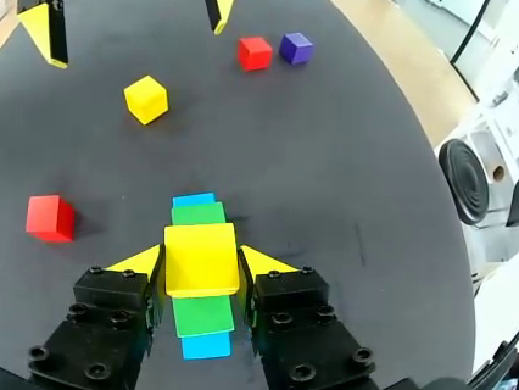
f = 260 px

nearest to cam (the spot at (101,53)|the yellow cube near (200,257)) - The yellow cube near (200,257).
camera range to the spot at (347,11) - 214.7 cm.
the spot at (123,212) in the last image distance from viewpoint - 19.0 cm.
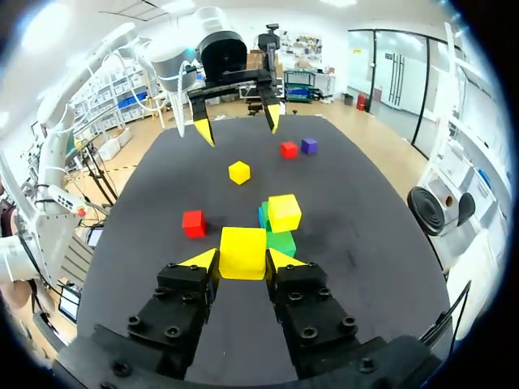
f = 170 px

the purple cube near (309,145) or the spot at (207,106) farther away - The spot at (207,106).
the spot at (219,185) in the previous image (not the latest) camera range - 22.0 cm.
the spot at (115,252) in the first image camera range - 17.6 cm.
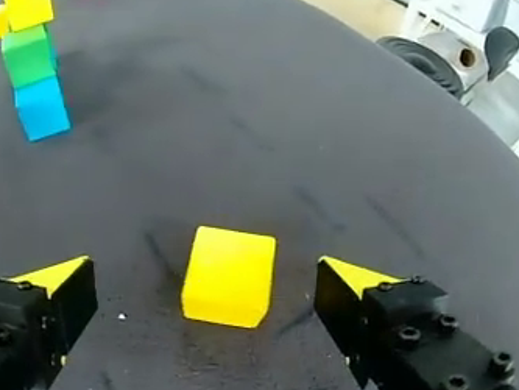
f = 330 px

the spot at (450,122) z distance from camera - 24.7 cm.
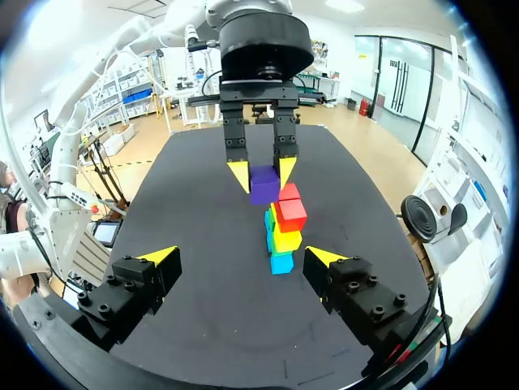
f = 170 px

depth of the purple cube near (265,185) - 17.7 cm.
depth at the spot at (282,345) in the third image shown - 12.9 cm.
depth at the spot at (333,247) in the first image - 22.0 cm.
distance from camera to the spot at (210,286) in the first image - 10.4 cm.
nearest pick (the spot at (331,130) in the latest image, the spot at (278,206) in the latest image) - The spot at (278,206) in the latest image.
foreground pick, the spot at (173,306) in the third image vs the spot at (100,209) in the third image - The spot at (173,306) in the third image.
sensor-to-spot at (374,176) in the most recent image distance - 166.0 cm.
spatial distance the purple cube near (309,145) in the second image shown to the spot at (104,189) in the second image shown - 223.5 cm.
